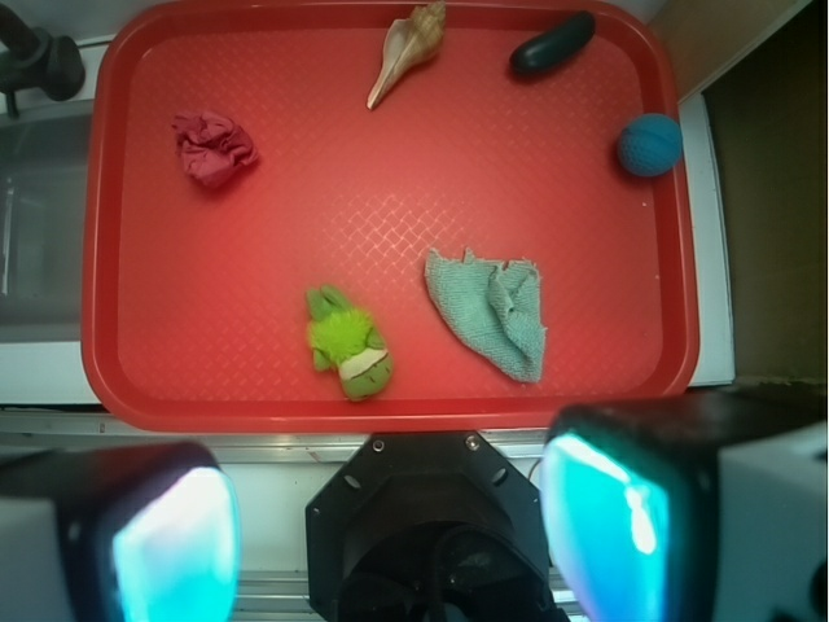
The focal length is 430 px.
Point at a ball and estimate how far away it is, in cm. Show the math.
Location: (648, 144)
Opposite edges: (618, 145), (681, 145)
Size in pixels = 681 − 618 = 63 px
Actual size ≈ 4.0 cm
Depth = focal length × actual size ÷ size in pixels = 430 × 4.0 ÷ 63 = 27.3 cm
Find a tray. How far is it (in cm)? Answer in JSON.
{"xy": [325, 209], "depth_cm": 29.1}
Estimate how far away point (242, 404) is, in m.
0.278
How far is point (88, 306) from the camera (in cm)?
26.8
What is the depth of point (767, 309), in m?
0.269
